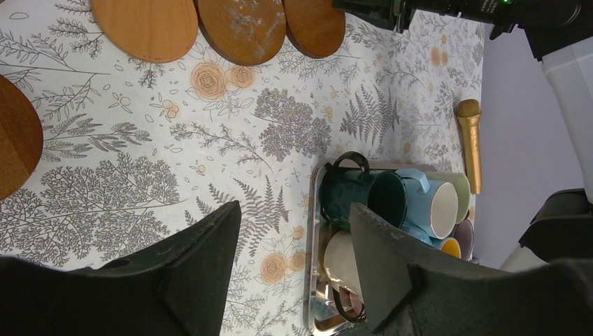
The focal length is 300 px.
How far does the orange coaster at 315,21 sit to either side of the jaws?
25 millimetres right to line up with the orange coaster at 315,21.
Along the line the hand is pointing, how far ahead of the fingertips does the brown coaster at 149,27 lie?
It's 194 millimetres.
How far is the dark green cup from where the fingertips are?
Around 250 millimetres to the dark green cup.
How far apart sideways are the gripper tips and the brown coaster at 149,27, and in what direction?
134 millimetres left.
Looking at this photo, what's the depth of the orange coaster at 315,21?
Depth: 390 millimetres.
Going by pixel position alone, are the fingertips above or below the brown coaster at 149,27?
In the image, the fingertips are below the brown coaster at 149,27.
